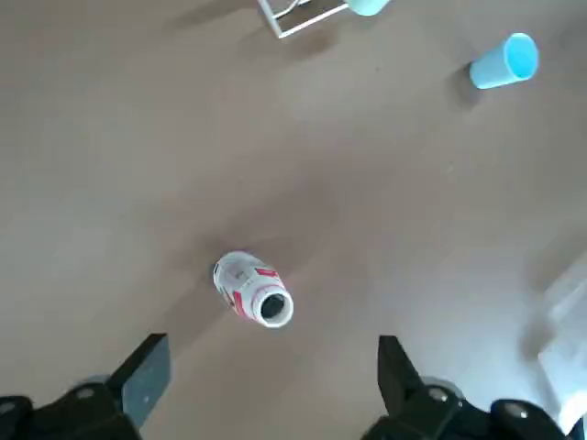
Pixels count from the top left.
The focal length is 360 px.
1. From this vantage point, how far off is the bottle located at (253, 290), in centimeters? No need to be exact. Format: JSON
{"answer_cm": 35}
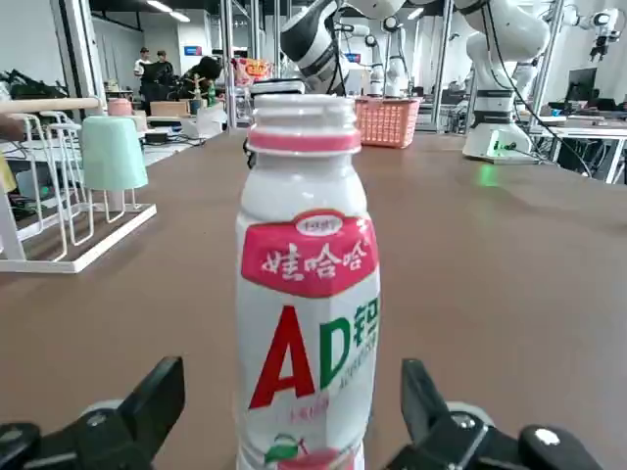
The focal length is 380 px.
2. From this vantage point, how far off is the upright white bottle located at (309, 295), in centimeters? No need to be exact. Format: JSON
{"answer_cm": 13}
